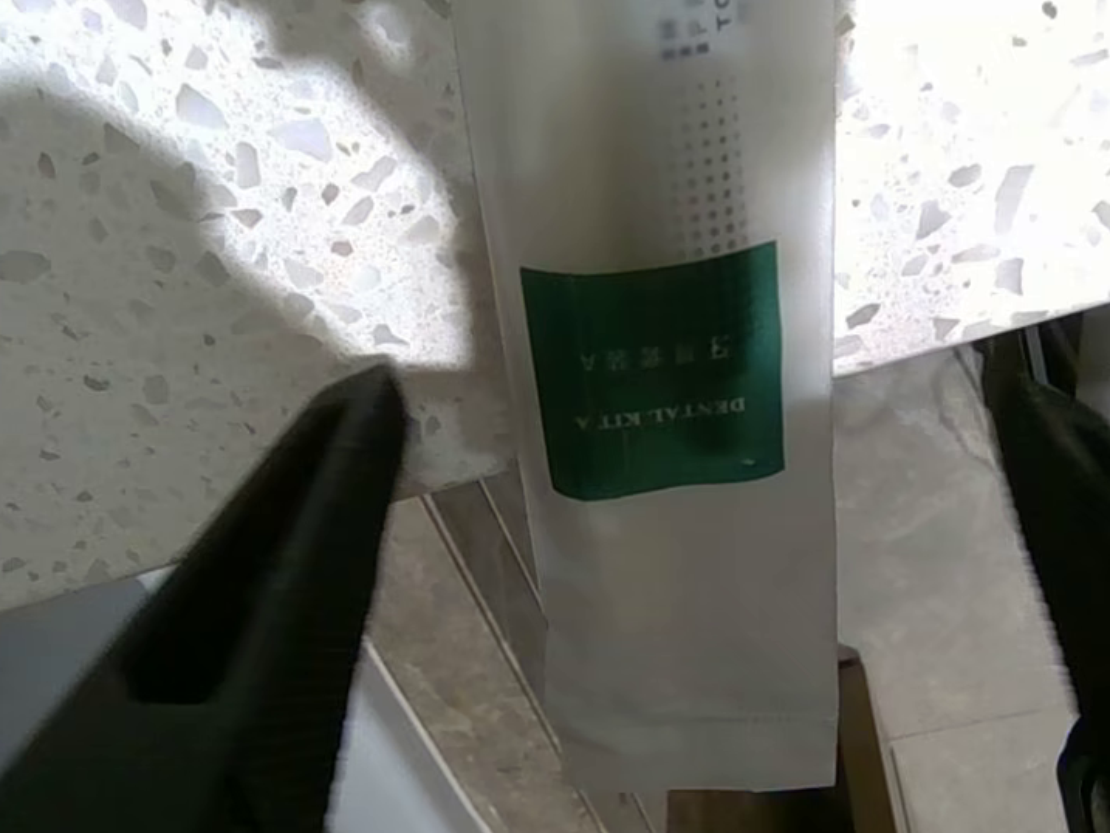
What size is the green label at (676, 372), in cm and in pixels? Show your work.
True size ≈ 2.7 cm
Edges: (537, 387), (780, 361)
Apparent size = √((780 − 537)² + (387 − 361)²) = 244 px
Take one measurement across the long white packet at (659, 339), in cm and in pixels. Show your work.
True size ≈ 3.7 cm
Edges: (505, 339), (830, 339)
Apparent size = 830 − 505 = 325 px
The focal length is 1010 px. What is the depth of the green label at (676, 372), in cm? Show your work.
Distance = focal length × true size ÷ apparent size = 1010 × 2.7 ÷ 244 = 11.2 cm
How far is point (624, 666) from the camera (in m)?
0.14
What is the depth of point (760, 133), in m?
0.10
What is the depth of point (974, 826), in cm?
145.4
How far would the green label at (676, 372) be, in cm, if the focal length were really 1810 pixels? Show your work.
Distance = focal length × true size ÷ apparent size = 1810 × 2.7 ÷ 244 = 20.0 cm
